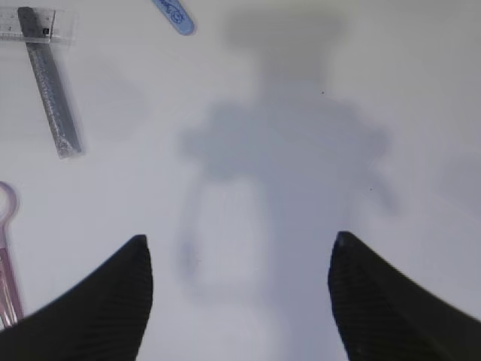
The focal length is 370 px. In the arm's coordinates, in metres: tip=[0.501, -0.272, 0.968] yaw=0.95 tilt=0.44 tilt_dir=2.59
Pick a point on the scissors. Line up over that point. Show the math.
Scissors: pixel (10, 308)
Going straight down, the gripper lands at: (242, 200)
Gap right in the image ≈ -0.185 m
Gap up in the image ≈ -0.085 m
Image right, in the arm's axes = (cos(yaw), sin(yaw)) = (cos(0.95), sin(0.95)) = (0.582, 0.813)
Image up, in the arm's axes = (-sin(yaw), cos(yaw)) = (-0.813, 0.582)
Move = gap right × image right + gap up × image up = -0.185 × (0.582, 0.813) + (-0.085) × (-0.813, 0.582) = (-0.039, -0.200) m
Goal = tip + move = (0.501, -0.272) + (-0.039, -0.200) = (0.462, -0.472) m
Length of the move = √((-0.039)² + (-0.200)²) = 0.204 m
Lined up to begin with (within 0.02 m)? 0.204 ≥ 0.02, so no
